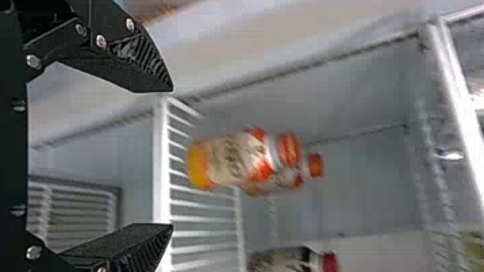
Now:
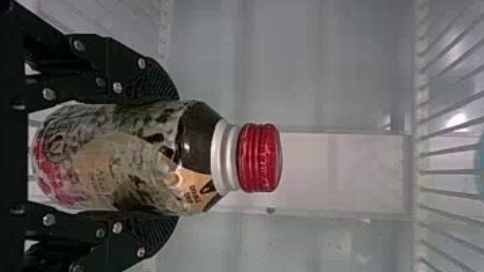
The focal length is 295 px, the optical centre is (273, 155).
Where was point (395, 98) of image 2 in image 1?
[411, 206]
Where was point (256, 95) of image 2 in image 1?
[327, 215]
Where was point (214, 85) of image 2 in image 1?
[302, 213]
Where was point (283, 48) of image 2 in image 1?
[337, 186]
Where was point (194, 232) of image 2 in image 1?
out of view
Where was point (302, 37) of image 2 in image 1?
[347, 178]
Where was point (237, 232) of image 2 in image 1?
out of view
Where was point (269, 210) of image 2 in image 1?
out of view
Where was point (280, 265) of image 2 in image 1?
out of view
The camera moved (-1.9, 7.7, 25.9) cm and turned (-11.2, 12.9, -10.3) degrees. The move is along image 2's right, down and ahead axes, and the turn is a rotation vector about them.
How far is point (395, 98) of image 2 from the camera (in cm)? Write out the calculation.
In image 1: (411, 206)
Lens distortion: small
With the camera's turn undone = (411, 206) rotated by (11.2, -12.9, 10.3) degrees = (330, 162)
Disparity in x = 330 − 395 = -65 px
Pixels from centre = 330 − 273 = 57 px
Depth = (focal length × move right − pixels from centre × move ahead) ÷ disparity = (295 × (-1.9) − 57 × 25.9) ÷ (-65) = (-560.5 − 1476.3) ÷ (-65) = -2036.8 ÷ (-65) = 31.3 cm
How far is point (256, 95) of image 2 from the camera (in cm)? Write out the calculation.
In image 1: (327, 215)
Lens distortion: small
With the camera's turn undone = (327, 215) rotated by (11.2, -12.9, 10.3) degrees = (254, 159)
Disparity in y = 159 − 95 = 64 px
Pixels from centre = 159 − 155 = 4 px
Depth = (focal length × move down − pixels from centre × move ahead) ÷ disparity = (295 × 7.7 − 4 × 25.9) ÷ 64 = (2271.5 − 103.6) ÷ 64 = 2167.9 ÷ 64 = 33.9 cm
